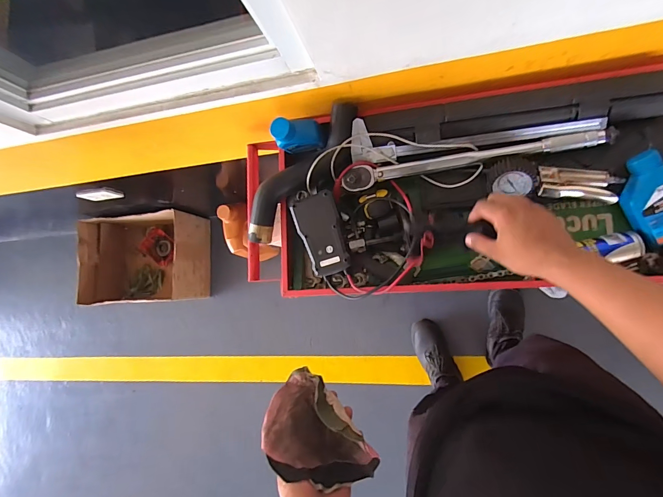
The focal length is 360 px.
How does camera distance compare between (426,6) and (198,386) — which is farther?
(198,386)

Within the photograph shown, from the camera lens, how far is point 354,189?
0.681 m

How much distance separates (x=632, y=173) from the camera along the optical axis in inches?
21.93

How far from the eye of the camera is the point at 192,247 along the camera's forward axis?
1.430 metres

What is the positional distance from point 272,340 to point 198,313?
0.351 m

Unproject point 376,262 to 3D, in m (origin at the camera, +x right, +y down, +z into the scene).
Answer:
(0.085, 0.027, 0.691)

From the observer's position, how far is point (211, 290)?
61.60 inches

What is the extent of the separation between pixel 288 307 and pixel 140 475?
1.051 metres

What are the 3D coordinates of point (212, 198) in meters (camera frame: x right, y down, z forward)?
(-0.502, -0.212, 1.529)

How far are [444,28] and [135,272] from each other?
1565mm

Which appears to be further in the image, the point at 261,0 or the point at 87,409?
the point at 87,409

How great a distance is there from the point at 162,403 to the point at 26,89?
1374mm

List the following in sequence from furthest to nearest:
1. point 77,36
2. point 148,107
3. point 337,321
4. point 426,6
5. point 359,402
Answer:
point 337,321 > point 359,402 > point 77,36 > point 148,107 > point 426,6

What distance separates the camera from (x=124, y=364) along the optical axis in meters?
1.616

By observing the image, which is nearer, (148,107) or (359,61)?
(359,61)

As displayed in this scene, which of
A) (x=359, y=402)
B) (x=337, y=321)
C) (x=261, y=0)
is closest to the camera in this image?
(x=261, y=0)

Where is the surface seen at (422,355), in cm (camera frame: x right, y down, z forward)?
(32.1, 37.9, 128.1)

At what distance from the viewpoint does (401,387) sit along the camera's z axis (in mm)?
1284

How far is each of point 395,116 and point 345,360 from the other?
0.977 m

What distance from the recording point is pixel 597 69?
0.607 metres

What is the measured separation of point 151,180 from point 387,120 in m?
0.984

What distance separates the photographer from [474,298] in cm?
129.3

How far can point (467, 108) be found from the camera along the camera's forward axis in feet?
2.031
